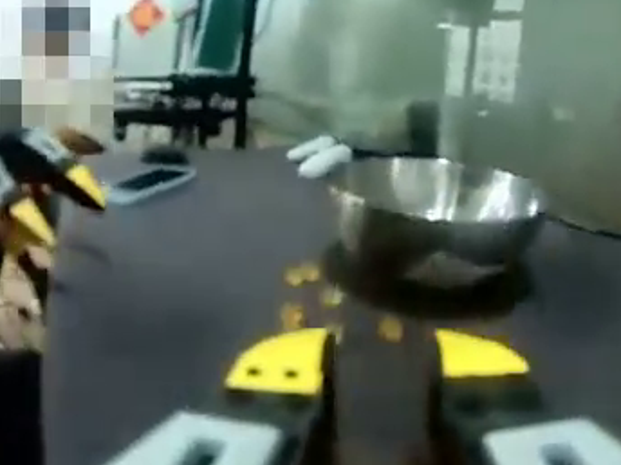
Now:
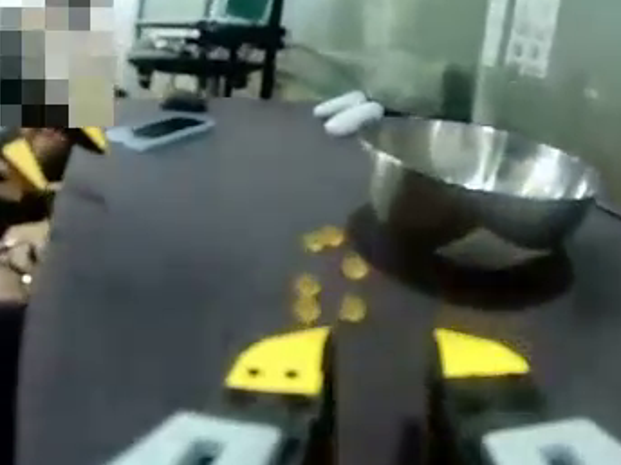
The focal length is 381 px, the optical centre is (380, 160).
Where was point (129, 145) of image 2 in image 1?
[116, 198]
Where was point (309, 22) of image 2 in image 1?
[277, 69]
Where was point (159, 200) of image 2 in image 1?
[151, 249]
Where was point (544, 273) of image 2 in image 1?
[504, 286]
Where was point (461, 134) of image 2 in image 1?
[419, 169]
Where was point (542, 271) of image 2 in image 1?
[502, 284]
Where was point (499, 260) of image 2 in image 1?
[462, 278]
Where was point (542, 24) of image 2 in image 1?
[506, 50]
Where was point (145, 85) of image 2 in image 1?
[121, 137]
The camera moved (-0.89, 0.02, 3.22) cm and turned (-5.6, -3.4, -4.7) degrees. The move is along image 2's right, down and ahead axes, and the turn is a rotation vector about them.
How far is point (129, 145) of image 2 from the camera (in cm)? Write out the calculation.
Same point in image 1: (116, 198)
Lens distortion: too large to triangulate
Depth by eye ~ 39.2 cm
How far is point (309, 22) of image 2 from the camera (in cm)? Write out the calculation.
Same point in image 1: (277, 69)
Lens distortion: too large to triangulate
Depth by eye ~ 140.3 cm
